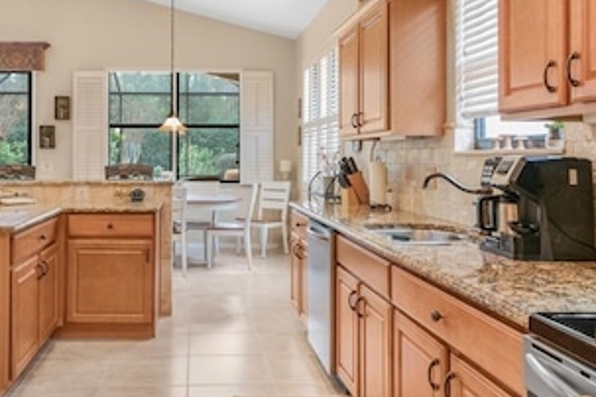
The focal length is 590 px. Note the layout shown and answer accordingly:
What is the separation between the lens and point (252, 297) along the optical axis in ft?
17.6

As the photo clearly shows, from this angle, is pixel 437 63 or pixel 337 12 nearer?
pixel 437 63

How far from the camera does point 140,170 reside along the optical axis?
5.73 metres

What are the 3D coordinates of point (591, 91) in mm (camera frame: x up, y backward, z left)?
(289, -1678, -756)

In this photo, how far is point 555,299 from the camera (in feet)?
4.98

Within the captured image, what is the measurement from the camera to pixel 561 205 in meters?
2.06

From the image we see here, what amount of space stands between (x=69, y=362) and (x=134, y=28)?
16.9ft

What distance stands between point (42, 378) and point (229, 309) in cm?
190

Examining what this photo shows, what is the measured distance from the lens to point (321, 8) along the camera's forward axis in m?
6.38

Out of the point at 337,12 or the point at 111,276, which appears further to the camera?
the point at 337,12

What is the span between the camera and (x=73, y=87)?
730 cm

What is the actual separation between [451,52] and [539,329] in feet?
7.50

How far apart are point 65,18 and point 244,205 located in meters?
3.43

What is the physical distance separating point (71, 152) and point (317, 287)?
16.5ft

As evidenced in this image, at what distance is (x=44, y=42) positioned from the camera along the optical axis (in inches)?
283

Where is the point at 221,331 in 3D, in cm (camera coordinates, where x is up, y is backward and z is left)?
(-96, -433, 58)

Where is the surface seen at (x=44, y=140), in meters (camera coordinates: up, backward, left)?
(0.75, -7.28, 3.31)

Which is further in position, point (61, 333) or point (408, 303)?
point (61, 333)

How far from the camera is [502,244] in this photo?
2.14m

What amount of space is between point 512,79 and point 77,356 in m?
2.98

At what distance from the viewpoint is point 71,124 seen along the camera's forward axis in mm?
7334

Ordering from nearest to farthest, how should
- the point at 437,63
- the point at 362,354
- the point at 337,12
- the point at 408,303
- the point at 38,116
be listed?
the point at 408,303 → the point at 362,354 → the point at 437,63 → the point at 337,12 → the point at 38,116

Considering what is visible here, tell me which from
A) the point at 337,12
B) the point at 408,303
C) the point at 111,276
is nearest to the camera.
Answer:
the point at 408,303
